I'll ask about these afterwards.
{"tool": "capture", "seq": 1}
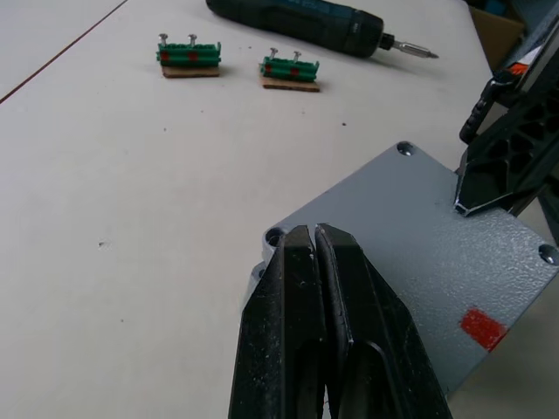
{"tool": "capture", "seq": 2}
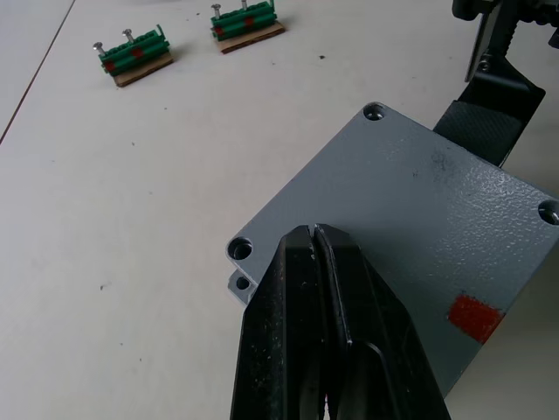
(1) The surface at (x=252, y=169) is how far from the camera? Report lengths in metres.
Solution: roughly 0.193 m
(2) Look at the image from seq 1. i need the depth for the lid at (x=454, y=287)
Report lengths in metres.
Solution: roughly 0.108 m
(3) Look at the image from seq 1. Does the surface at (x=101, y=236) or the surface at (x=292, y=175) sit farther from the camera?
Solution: the surface at (x=292, y=175)
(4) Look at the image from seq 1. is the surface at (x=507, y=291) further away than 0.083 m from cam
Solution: yes
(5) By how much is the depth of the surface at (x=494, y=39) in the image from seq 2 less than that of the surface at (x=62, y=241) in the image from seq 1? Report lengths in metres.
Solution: 0.040 m
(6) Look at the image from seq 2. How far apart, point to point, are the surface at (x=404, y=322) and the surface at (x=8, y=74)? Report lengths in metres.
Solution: roughly 0.330 m
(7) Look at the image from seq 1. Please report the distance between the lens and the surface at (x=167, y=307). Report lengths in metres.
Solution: roughly 0.159 m
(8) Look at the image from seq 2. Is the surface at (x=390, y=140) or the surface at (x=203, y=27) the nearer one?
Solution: the surface at (x=390, y=140)
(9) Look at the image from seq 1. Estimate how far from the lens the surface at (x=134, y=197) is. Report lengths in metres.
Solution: roughly 0.190 m
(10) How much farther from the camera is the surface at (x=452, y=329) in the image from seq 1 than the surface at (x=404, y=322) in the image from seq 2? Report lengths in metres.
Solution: 0.038 m
